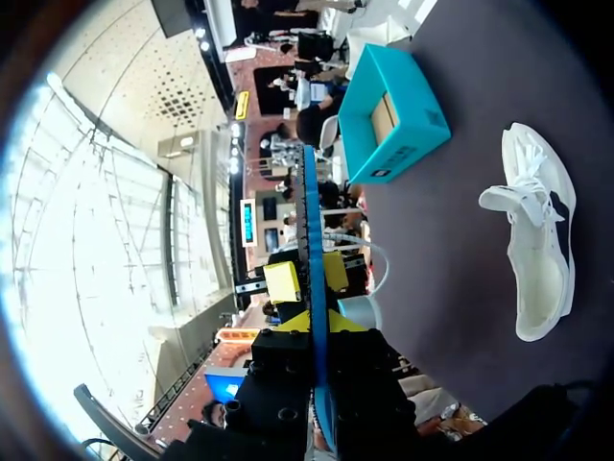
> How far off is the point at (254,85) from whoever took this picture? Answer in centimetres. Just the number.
462.7
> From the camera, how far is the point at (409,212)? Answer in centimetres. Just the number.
56.8
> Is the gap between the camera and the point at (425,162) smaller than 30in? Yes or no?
yes
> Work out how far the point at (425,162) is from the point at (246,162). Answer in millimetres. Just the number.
6401
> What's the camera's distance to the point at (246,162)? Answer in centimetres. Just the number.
586.1
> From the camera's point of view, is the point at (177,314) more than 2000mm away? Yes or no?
yes
